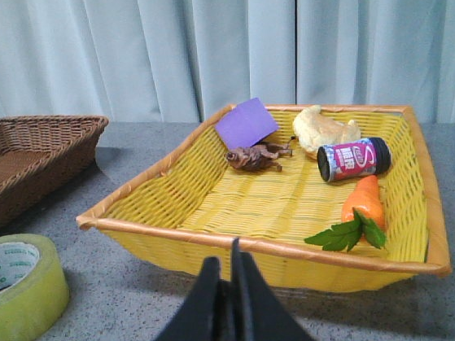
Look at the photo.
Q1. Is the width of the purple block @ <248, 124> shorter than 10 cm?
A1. yes

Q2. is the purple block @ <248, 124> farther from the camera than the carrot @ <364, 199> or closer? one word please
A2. farther

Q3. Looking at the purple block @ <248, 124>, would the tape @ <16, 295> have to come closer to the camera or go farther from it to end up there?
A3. farther

